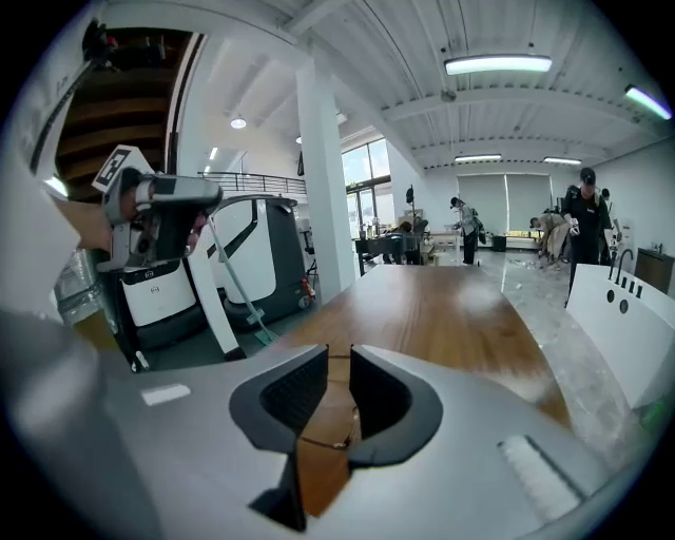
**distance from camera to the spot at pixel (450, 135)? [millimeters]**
2191

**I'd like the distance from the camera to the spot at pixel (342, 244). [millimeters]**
1193

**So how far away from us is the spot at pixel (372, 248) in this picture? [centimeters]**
158.6

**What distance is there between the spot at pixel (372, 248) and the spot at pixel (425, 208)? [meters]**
4.612

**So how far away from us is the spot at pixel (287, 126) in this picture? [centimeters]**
501.7

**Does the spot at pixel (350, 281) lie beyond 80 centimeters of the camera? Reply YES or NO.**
YES

